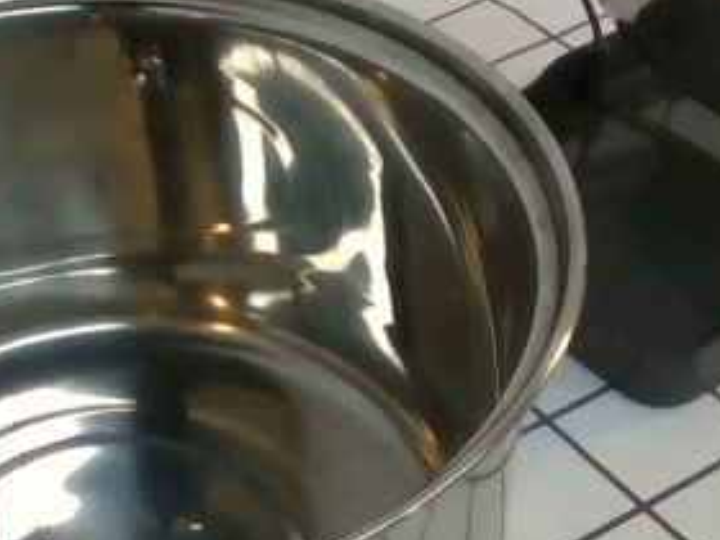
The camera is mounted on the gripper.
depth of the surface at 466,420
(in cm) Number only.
41.5

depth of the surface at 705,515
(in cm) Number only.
45.0

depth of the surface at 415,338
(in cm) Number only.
43.9

